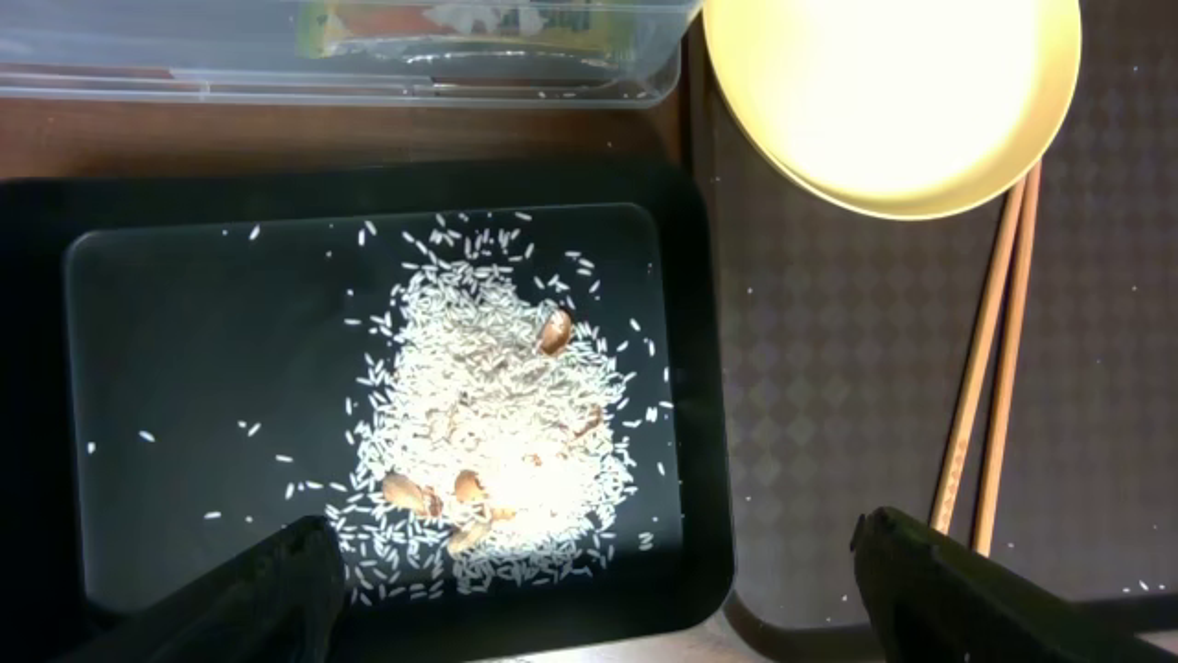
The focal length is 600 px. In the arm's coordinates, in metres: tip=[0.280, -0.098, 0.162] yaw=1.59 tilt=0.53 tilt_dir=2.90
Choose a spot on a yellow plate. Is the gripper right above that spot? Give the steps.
Yellow plate: at (897, 98)
Where the gripper would land: (532, 430)
Gap right in the image ≈ 0.172 m
Gap up in the image ≈ 0.160 m
Image right, in the arm's axes = (cos(yaw), sin(yaw)) = (cos(1.59), sin(1.59)) = (-0.019, 1.000)
Image up, in the arm's axes = (-sin(yaw), cos(yaw)) = (-1.000, -0.019)
Move = gap right * image right + gap up * image up = 0.172 * (-0.019, 1.000) + 0.160 * (-1.000, -0.019) = (-0.163, 0.169) m
Goal = tip + move = (0.280, -0.098) + (-0.163, 0.169) = (0.117, 0.071) m
Length of the move = sqrt((-0.163)^2 + 0.169^2) = 0.235 m
Lined up (within 0.02 m)? 0.235 >= 0.02, so no
